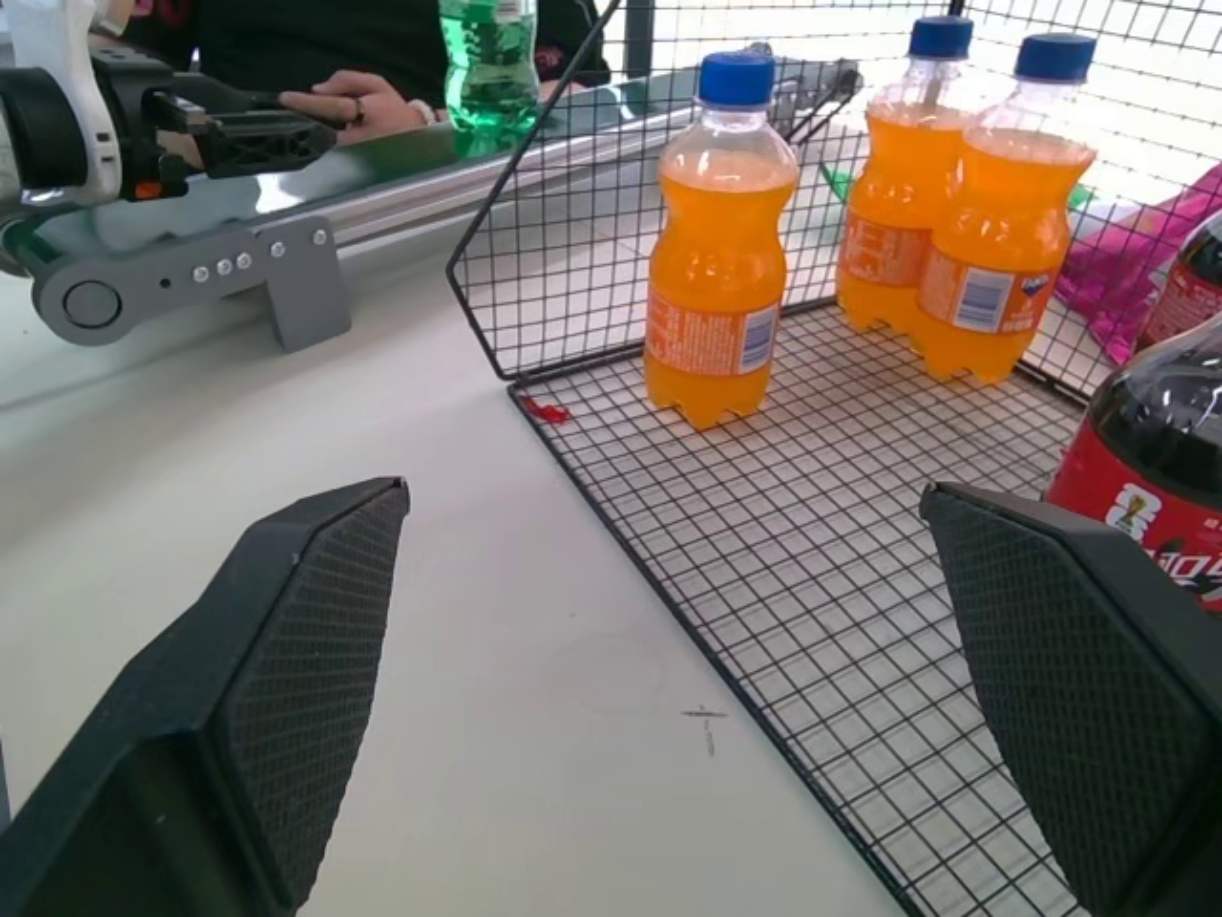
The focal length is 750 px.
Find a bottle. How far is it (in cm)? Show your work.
Location: (728, 170)
Opposite edges: (704, 429), (739, 52)
Apparent size = sqrt((739 - 704)**2 + (429 - 52)**2) = 379 px
Physical size ~ 15.9 cm
Distance = focal length * physical size / apparent size = 750 * 15.9 / 379 = 31.5 cm
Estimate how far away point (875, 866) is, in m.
0.205
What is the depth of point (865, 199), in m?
0.395
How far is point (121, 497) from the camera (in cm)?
32.2
